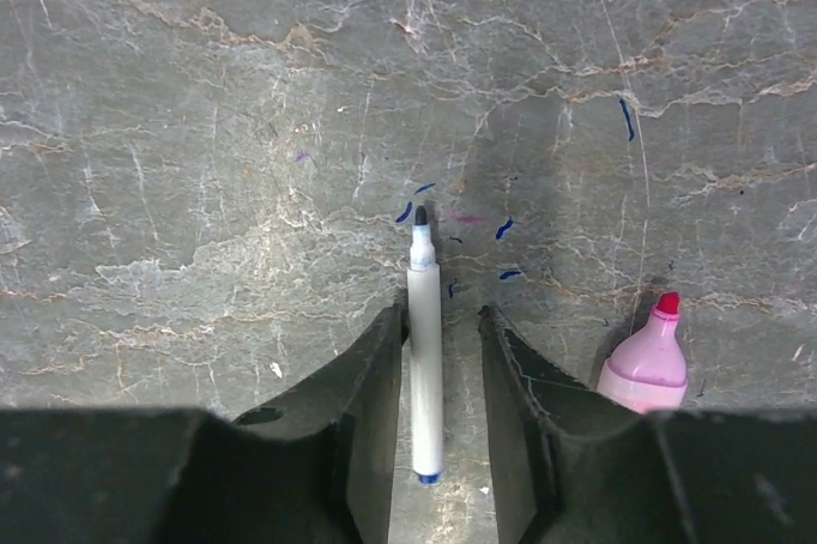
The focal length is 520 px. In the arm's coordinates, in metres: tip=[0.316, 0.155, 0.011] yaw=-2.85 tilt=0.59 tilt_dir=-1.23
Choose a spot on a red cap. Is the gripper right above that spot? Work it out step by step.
Red cap: at (667, 304)
Going straight down, the gripper lands at: (442, 316)
Offset right in the picture ≈ 0.061 m
Offset up in the picture ≈ 0.007 m
Picture right, in the arm's axes = (cos(yaw), sin(yaw)) = (cos(-2.85), sin(-2.85)) = (-0.958, -0.287)
Picture up, in the arm's axes = (-sin(yaw), cos(yaw)) = (0.287, -0.958)
Move = offset right * picture right + offset up * picture up = 0.061 * (-0.958, -0.287) + 0.007 * (0.287, -0.958) = (-0.056, -0.024) m
Goal = tip + move = (0.316, 0.155) + (-0.056, -0.024) = (0.260, 0.131) m
Length of the move = sqrt((-0.056)^2 + (-0.024)^2) = 0.061 m
Lined up (within 0.02 m)? 0.061 >= 0.02, so no
